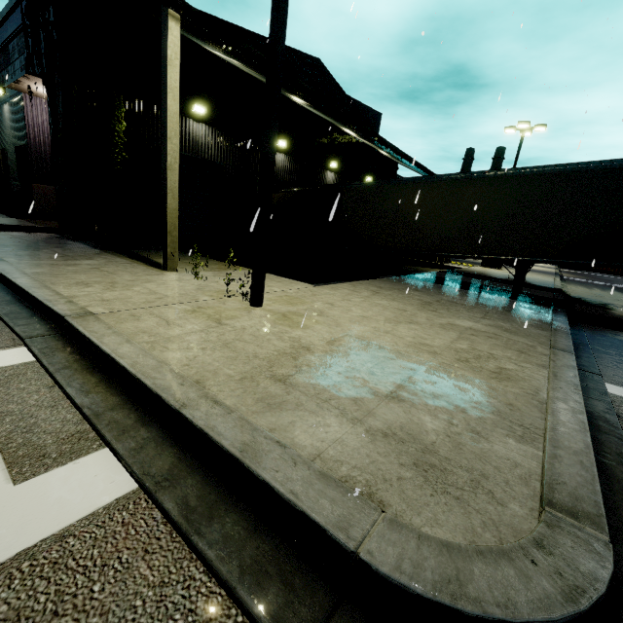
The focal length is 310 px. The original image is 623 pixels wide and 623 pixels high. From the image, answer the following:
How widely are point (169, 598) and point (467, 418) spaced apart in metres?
2.54

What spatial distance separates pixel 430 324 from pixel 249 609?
17.1ft

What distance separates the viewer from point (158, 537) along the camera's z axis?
5.73 feet

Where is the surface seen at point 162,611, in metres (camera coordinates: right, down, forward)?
(-0.69, 1.38, 1.43)

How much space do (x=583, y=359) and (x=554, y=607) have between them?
5.70 meters

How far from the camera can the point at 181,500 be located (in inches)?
75.0

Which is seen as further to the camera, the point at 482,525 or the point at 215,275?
the point at 215,275

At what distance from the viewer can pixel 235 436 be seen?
7.20 feet

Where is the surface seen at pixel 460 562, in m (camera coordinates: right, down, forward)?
(0.73, 1.23, 1.53)

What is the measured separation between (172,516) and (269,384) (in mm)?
1348

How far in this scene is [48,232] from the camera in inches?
458

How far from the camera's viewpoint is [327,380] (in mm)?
3225

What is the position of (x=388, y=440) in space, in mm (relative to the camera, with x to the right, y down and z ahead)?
(597, 995, 2402)

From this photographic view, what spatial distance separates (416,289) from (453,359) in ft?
18.8

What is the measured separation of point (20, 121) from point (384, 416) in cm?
1864

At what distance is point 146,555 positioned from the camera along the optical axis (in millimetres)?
1650

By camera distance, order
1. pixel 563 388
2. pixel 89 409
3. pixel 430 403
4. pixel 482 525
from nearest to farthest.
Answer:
pixel 482 525
pixel 89 409
pixel 430 403
pixel 563 388

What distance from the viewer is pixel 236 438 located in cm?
218

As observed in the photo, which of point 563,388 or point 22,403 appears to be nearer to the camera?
point 22,403

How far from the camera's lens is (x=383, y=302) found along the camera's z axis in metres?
7.25

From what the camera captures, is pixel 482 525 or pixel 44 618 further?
pixel 482 525

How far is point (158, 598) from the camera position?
1477 mm

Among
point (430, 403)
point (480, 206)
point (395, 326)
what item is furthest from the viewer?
point (480, 206)
